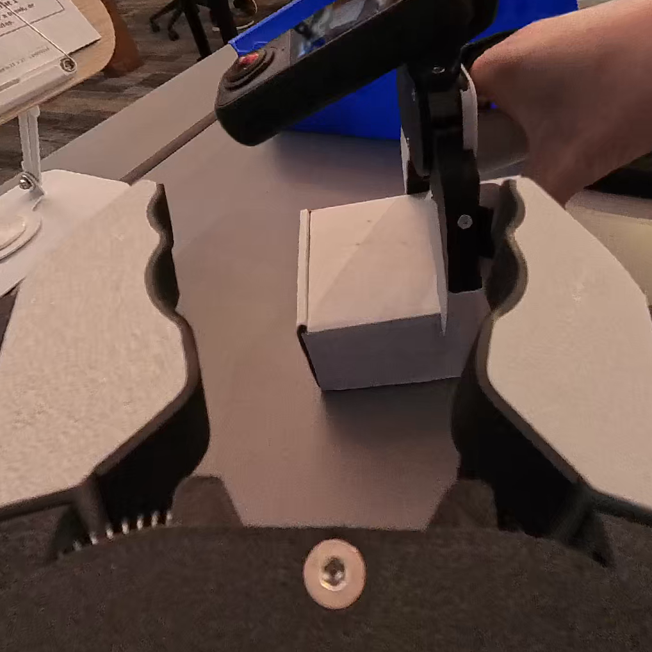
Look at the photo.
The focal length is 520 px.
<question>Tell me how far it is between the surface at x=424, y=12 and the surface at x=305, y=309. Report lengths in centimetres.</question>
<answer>~16.0 centimetres</answer>
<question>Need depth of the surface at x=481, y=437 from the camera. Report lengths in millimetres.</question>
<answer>~76 millimetres</answer>
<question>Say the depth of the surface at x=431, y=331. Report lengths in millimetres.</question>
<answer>~267 millimetres</answer>
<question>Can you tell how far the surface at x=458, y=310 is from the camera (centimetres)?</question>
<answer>~24.4 centimetres</answer>
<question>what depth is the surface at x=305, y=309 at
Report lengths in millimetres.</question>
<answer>~280 millimetres</answer>
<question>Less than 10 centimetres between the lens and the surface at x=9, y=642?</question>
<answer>yes</answer>
